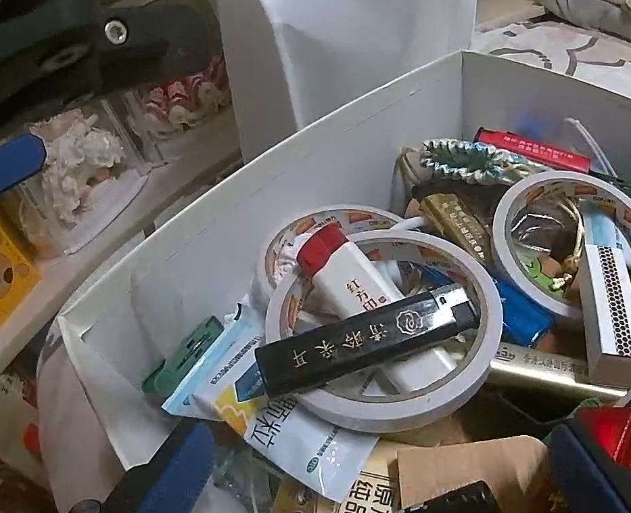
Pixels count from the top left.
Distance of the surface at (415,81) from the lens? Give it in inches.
9.9 inches from the camera.

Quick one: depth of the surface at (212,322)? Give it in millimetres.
It's roughly 208 millimetres from the lens.

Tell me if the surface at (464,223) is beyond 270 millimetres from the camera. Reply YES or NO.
NO.

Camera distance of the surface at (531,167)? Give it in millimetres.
Roughly 211 millimetres from the viewpoint.

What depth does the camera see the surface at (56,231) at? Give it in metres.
Roughly 0.405 metres from the viewpoint.

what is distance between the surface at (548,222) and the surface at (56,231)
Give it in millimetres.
Best guess: 465 millimetres.

